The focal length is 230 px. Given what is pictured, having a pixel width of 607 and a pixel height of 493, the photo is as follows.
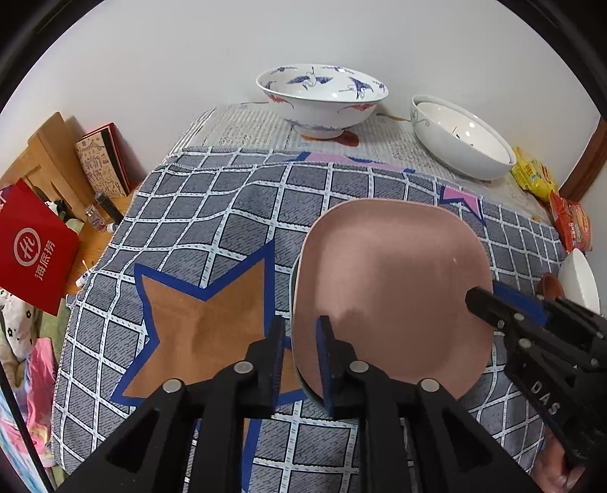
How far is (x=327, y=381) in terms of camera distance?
0.076 meters

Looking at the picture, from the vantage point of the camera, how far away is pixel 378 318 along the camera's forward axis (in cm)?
14.0

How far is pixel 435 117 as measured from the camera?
308 millimetres

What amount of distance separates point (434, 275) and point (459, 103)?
41.1 cm

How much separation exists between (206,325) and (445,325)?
17.1cm

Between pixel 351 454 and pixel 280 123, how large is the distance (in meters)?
0.413

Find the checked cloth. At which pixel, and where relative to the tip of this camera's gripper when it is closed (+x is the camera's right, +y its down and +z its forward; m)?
(189, 234), offset (-0.098, -0.060, 0.060)

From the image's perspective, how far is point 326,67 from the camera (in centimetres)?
28.5

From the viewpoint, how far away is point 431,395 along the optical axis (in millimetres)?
58

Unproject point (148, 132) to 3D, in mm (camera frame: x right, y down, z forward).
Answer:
(-362, -314, 407)

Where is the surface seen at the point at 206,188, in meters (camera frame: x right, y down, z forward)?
(-0.103, -0.083, 0.235)

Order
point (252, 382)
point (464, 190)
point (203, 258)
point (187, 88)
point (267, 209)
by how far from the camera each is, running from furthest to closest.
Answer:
1. point (187, 88)
2. point (464, 190)
3. point (267, 209)
4. point (203, 258)
5. point (252, 382)

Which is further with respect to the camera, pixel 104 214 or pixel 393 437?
pixel 104 214

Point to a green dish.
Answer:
[294,277]

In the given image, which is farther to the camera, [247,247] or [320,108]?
[320,108]

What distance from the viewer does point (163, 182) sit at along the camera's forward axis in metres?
0.248

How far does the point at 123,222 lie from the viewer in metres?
0.216

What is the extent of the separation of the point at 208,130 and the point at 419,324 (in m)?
0.380

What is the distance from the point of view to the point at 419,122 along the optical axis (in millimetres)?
253

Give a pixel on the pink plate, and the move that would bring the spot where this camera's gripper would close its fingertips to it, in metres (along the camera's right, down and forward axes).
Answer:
(394,272), offset (0.064, -0.029, 0.018)
